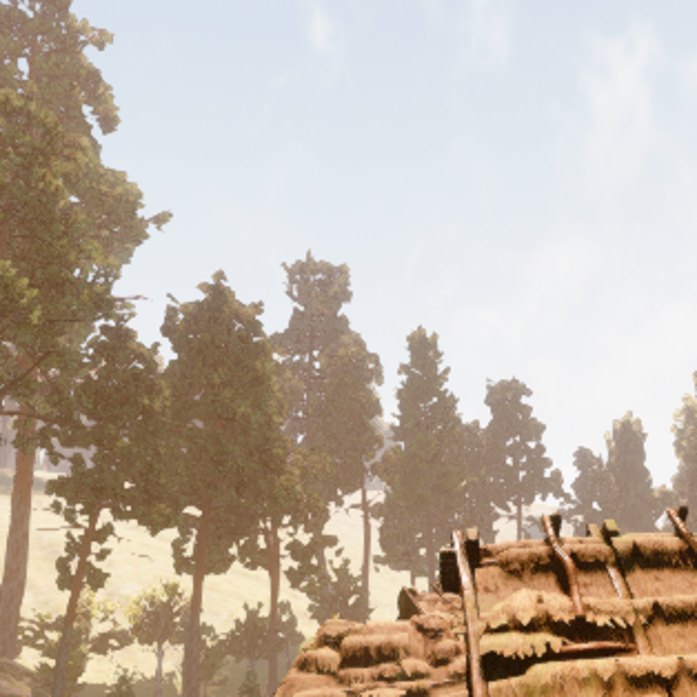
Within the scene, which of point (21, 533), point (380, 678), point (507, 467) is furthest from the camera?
point (507, 467)

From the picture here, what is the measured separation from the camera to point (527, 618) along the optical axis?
828cm

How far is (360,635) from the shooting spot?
17.5 meters

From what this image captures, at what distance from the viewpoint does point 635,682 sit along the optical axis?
23.5ft

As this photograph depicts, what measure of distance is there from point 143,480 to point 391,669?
103 ft

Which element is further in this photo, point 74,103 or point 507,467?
point 507,467

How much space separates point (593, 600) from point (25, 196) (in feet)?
142

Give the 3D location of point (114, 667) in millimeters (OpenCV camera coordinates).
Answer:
(-20051, 28363, 63626)

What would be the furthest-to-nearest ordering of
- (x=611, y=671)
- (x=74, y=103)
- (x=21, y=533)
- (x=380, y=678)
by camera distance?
(x=74, y=103) → (x=21, y=533) → (x=380, y=678) → (x=611, y=671)

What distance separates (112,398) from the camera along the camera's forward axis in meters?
46.2

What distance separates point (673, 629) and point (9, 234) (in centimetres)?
4795

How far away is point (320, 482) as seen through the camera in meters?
64.5

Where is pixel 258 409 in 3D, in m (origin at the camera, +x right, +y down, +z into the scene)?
(-5.73, 4.67, 51.11)

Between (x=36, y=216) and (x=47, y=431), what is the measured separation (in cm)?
1210

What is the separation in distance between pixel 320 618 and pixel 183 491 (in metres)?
22.5

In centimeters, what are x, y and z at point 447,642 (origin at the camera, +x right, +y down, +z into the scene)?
(253, 763, 1722)

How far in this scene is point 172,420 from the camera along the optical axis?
156 feet

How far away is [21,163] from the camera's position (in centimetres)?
4560

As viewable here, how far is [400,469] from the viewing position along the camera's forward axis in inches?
2667

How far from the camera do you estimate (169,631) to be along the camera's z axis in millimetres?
58768

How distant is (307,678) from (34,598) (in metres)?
66.0

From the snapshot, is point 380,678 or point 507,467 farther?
point 507,467

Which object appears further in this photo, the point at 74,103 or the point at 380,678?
the point at 74,103
